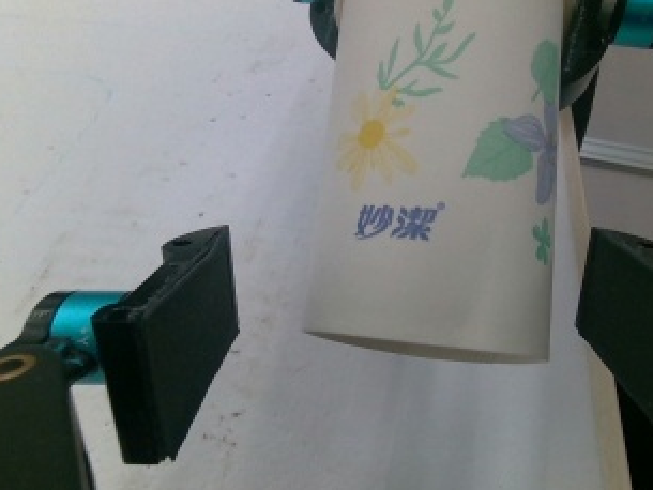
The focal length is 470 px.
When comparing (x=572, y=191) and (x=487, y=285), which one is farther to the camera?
(x=572, y=191)

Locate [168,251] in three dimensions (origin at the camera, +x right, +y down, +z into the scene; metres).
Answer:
(-0.032, 0.001, 0.098)

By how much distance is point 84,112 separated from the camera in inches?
12.71

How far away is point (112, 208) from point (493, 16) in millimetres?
234

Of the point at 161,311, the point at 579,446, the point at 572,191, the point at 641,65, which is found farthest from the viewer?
the point at 641,65

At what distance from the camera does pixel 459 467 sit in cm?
17.3

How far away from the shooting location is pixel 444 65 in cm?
9.1

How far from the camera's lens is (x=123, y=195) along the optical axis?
10.75 inches

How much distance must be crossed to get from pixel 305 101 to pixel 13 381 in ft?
0.914

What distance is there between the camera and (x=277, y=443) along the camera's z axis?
0.603 ft

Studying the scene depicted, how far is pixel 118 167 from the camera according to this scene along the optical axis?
28.7cm

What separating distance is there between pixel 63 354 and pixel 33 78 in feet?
1.151

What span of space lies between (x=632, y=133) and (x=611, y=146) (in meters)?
0.067

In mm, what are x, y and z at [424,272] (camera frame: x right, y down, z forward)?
(19, 5, 86)

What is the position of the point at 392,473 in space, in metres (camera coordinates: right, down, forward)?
(0.025, 0.087, 0.173)

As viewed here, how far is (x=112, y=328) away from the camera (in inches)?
2.80

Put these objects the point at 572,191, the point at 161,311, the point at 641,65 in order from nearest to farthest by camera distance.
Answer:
the point at 161,311, the point at 572,191, the point at 641,65

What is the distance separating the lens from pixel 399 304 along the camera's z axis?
0.086m

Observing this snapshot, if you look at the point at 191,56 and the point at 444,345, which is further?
the point at 191,56

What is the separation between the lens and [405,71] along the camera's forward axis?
0.093 metres

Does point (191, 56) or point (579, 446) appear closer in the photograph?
point (579, 446)

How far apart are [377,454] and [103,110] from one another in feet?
0.922

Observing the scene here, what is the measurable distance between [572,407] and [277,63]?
0.294 metres
